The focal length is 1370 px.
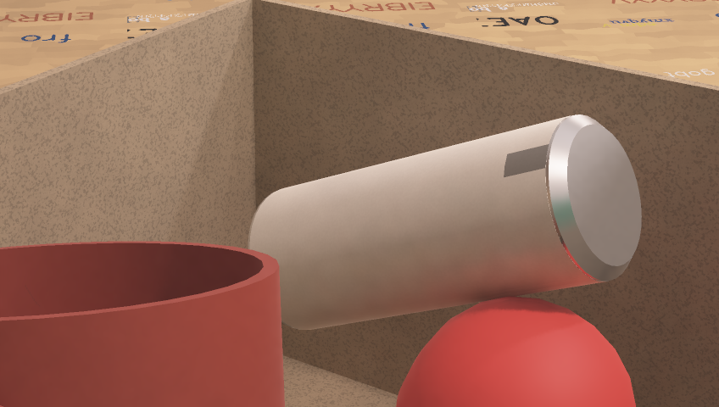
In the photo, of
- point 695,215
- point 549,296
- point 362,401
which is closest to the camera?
point 695,215

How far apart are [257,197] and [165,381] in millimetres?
379

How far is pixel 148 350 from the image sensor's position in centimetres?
22.8

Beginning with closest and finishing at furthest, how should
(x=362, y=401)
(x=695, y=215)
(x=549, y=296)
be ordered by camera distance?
(x=695, y=215) → (x=549, y=296) → (x=362, y=401)

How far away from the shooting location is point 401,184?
0.450m

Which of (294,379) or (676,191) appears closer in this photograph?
(676,191)

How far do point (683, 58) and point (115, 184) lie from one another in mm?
636

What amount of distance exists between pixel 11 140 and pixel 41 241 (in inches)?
1.70

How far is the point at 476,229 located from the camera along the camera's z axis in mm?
426

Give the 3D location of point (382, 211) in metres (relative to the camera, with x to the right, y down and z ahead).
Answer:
(0.008, 0.003, 0.450)

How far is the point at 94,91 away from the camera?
1.643 feet

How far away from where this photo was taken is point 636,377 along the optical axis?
533mm

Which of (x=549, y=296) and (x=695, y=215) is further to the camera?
(x=549, y=296)

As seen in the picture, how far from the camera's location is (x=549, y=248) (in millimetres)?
415

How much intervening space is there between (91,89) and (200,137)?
73 mm

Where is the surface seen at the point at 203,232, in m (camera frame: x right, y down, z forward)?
(-0.066, 0.012, 0.580)

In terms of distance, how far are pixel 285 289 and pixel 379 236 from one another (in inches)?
1.90

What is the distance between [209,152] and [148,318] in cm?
34.7

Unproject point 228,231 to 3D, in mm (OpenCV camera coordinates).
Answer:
(-57, 12, 596)

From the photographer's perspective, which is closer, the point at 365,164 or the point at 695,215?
the point at 695,215

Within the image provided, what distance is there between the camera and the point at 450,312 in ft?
1.875

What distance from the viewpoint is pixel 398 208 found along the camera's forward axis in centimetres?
44.6

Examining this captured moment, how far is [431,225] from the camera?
43.7 cm
